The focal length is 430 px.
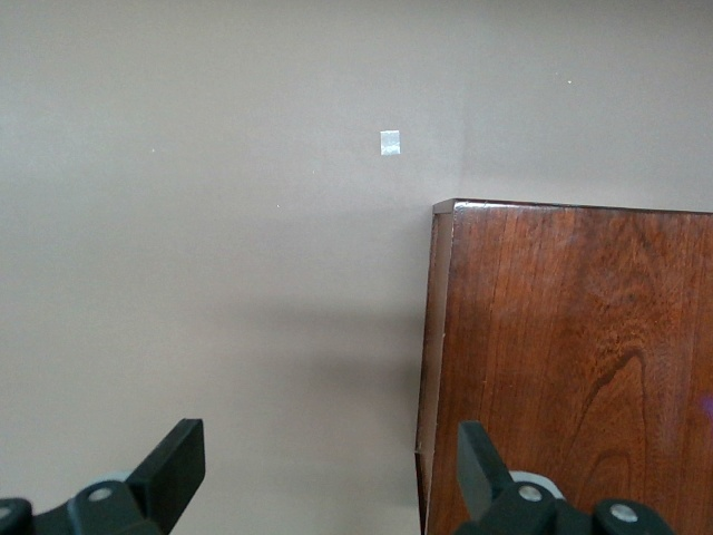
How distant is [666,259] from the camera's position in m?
0.341

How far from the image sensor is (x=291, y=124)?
55.1cm

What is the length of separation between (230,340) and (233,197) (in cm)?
19.4

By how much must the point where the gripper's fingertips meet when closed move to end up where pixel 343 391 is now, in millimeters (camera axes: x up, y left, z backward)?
(-101, 12, -426)

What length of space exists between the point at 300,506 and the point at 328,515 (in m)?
0.042

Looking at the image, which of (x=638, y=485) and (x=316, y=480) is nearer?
(x=638, y=485)

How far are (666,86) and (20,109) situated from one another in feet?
2.706

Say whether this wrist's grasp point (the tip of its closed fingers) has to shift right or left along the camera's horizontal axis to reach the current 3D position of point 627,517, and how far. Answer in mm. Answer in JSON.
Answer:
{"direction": "right", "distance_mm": 69}

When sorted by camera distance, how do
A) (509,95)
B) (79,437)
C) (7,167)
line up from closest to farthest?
(509,95), (7,167), (79,437)

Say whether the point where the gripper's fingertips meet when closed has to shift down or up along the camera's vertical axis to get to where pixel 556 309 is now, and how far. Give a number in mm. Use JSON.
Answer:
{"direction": "up", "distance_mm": 32}

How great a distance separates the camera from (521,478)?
145mm

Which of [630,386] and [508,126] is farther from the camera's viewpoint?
[508,126]

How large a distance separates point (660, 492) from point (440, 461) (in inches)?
7.38

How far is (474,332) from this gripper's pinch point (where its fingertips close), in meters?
0.220

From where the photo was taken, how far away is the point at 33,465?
0.637 m

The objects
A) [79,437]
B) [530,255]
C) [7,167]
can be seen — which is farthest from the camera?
[79,437]

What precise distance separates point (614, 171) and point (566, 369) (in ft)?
1.008

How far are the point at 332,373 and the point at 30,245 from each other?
45.7cm

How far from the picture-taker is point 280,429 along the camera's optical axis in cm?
60.3

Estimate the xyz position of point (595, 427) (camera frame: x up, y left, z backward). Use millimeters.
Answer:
(-131, -199, -362)

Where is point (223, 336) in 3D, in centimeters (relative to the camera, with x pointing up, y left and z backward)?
(-8.7, 18.8, -59.3)

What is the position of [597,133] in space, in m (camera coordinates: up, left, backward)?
(0.172, -0.293, -0.528)

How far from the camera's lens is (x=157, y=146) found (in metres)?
0.566

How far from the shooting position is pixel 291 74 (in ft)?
1.780

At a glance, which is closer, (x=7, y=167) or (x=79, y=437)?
(x=7, y=167)

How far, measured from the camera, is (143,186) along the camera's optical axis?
0.574 meters

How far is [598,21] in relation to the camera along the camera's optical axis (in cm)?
51.2
